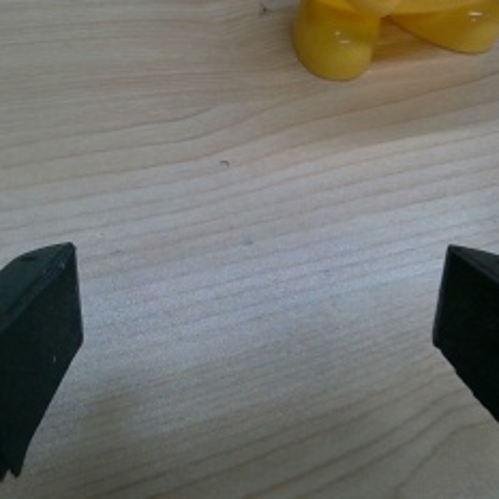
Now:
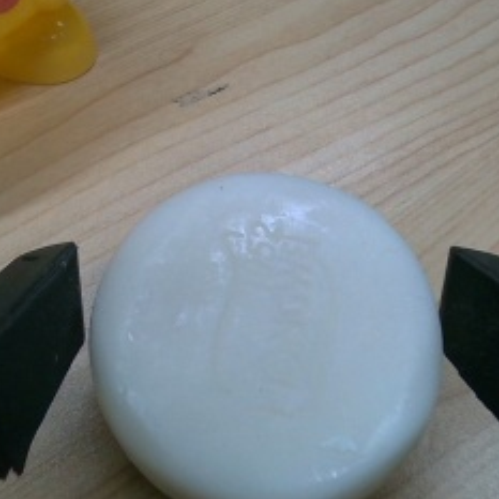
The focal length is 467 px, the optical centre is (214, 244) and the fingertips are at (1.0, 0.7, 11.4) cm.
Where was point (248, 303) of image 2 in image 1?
out of view
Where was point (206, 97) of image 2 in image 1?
out of view
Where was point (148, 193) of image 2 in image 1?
out of view
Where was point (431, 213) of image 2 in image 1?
out of view
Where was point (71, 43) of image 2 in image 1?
[493, 25]
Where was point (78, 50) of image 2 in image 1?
[492, 31]
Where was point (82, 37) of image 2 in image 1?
out of view
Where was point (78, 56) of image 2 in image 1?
[489, 37]
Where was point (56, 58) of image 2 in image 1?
[478, 33]
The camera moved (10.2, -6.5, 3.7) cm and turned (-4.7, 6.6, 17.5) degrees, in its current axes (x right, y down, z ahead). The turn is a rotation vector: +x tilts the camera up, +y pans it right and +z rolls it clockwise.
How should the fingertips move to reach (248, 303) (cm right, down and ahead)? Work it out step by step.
Same point in image 1: out of view, so can't triangulate
Estimated depth ≈ 7.2 cm
Right of the camera = (x - centre x) * depth / focal length = (248 - 214) * 7.2 / 467 = 0.5 cm
Down from the camera = (y - centre y) * depth / focal length = (303 - 244) * 7.2 / 467 = 0.9 cm
Offset = (right, down, depth) - fingertips = (0.5, 0.9, 7.2) - (1.0, 0.7, 11.4) = (-0.5, 0.2, -4.2) cm
Is that point where the fingertips would close? maybe
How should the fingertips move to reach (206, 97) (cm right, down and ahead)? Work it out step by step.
Same point in image 1: out of view, so can't triangulate
Estimated depth ≈ 15.1 cm
Right of the camera = (x - centre x) * depth / focal length = (206 - 214) * 15.1 / 467 = -0.3 cm
Down from the camera = (y - centre y) * depth / focal length = (97 - 244) * 15.1 / 467 = -4.8 cm
Offset = (right, down, depth) - fingertips = (-0.3, -4.8, 15.1) - (1.0, 0.7, 11.4) = (-1.3, -5.5, 3.7) cm
Is that point where the fingertips would close? no
